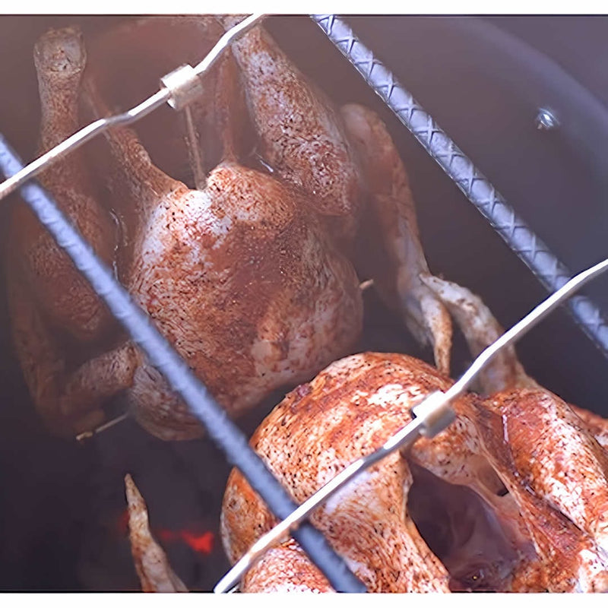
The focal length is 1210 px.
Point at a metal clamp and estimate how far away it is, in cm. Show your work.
Pixel: (182, 86)
Edges: (175, 109), (188, 64)
Span in pixels = √((188 − 175)² + (109 − 64)²) = 47 px
True span ≈ 2.5 cm
Distance = focal length × true span / span in pixels = 1210 × 2.5 / 47 = 64.4 cm
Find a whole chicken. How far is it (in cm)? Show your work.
Pixel: (214, 236)
Edges: (14, 321), (400, 160)
Span in pixels = √((400 − 14)² + (321 − 160)²) = 418 px
True span ≈ 23.7 cm
Distance = focal length × true span / span in pixels = 1210 × 23.7 / 418 = 68.6 cm
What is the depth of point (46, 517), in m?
0.677
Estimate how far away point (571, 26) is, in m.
0.682
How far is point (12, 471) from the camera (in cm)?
67.1
